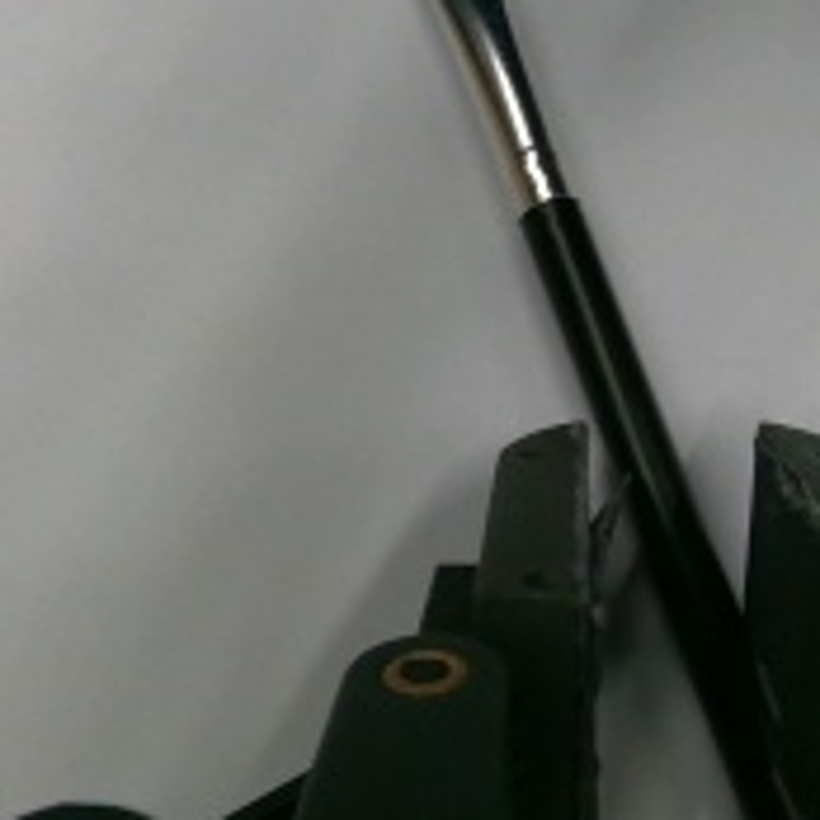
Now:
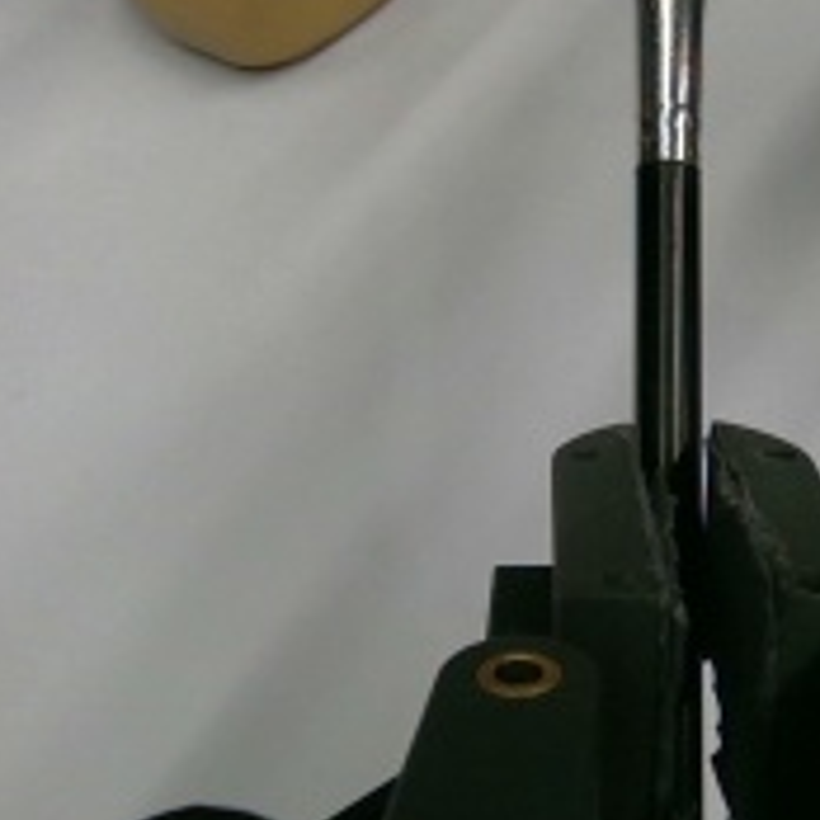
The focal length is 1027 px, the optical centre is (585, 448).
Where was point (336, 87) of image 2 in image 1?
out of view
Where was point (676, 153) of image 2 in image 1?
moved
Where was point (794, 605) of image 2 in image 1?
on the gripper
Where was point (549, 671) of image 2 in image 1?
on the gripper
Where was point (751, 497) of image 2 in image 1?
on the gripper
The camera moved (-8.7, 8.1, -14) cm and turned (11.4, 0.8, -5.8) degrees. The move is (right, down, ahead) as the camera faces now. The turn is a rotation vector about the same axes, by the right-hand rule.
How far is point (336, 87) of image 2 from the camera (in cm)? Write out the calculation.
Match in image 1: out of view, so can't triangulate
Estimated depth ~ 26.0 cm
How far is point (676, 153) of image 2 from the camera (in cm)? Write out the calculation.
Match in image 1: it moved, so can't triangulate
Estimated depth ~ 9.6 cm
